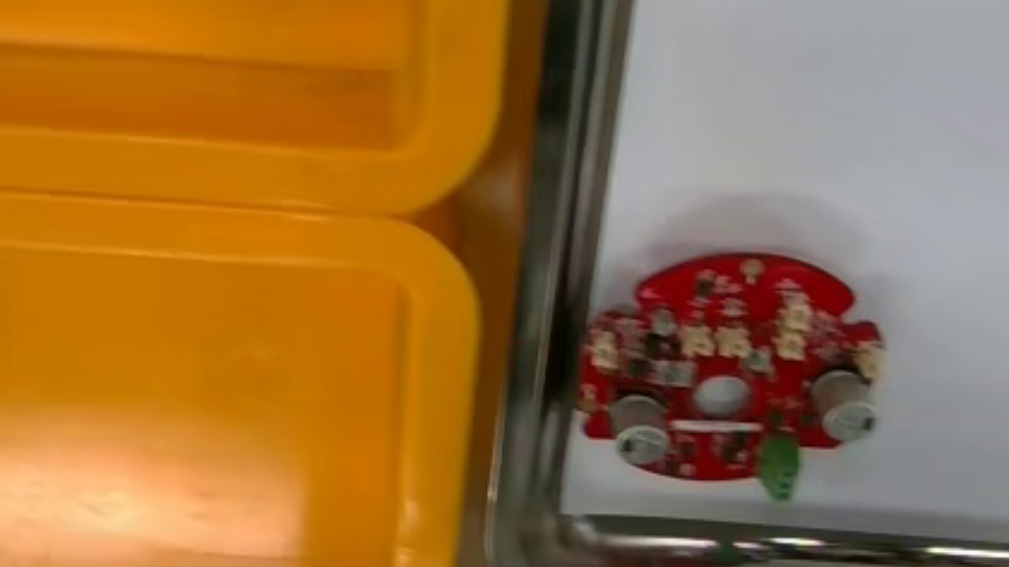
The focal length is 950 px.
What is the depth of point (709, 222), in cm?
28.5
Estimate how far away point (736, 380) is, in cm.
29.4
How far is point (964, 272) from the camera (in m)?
0.290
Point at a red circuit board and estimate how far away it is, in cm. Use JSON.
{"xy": [762, 344], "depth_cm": 28.5}
